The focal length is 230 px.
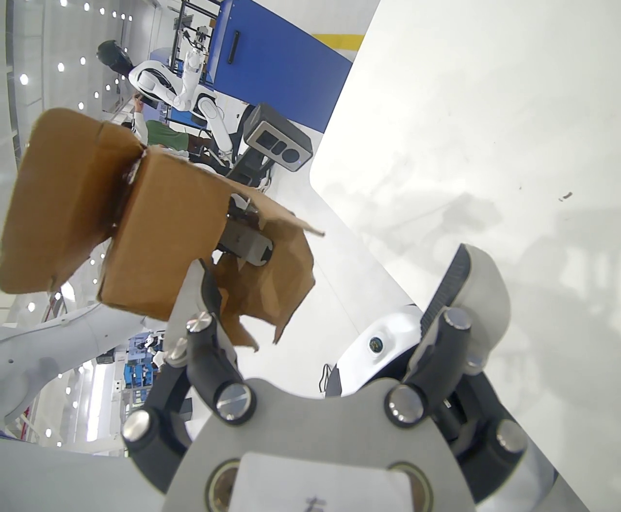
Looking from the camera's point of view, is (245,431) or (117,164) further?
(117,164)

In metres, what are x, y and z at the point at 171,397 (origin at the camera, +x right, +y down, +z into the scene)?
(-0.047, 0.049, 0.071)

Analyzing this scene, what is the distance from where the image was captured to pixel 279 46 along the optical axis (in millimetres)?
1097

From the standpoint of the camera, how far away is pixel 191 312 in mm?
90

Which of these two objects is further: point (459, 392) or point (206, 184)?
point (206, 184)

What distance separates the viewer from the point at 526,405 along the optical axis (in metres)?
0.230

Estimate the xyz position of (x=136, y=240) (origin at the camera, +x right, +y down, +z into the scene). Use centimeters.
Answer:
(-8.5, -0.1, 10.5)

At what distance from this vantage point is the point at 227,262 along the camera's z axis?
0.171 meters

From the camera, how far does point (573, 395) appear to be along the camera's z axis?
0.201 meters

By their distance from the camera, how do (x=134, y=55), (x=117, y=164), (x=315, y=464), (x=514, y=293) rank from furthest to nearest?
(x=134, y=55) > (x=514, y=293) > (x=117, y=164) > (x=315, y=464)

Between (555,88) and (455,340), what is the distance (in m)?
0.329

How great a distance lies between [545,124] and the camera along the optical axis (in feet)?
0.779

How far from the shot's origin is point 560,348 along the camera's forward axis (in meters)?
0.215

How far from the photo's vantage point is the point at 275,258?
0.498 ft

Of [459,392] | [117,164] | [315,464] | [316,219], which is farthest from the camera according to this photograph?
[316,219]

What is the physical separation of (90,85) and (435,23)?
691.9 cm

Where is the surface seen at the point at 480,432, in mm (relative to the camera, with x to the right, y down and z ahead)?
(46, 53, 63)

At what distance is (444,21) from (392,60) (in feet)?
0.314

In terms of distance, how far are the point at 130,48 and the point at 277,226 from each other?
22.200ft

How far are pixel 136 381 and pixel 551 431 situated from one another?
586.6 centimetres

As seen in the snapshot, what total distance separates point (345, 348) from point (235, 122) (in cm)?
248.1

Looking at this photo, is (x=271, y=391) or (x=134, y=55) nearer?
(x=271, y=391)

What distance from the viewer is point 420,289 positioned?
1.108ft
